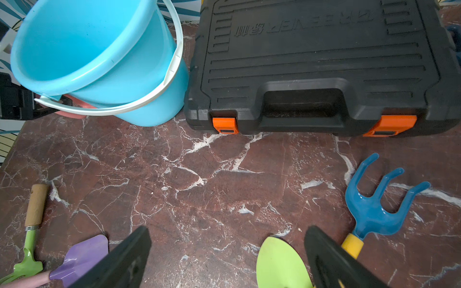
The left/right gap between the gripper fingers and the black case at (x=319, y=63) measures 0.13 metres right.
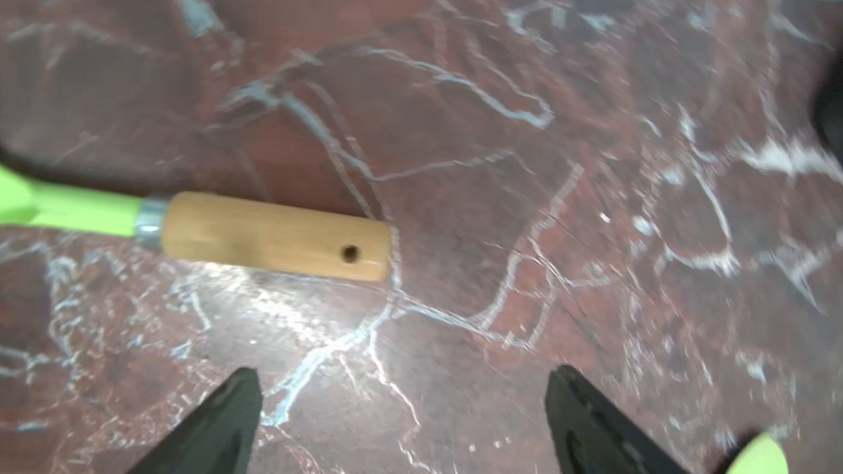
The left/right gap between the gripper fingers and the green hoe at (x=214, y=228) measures 0.07 metres left.
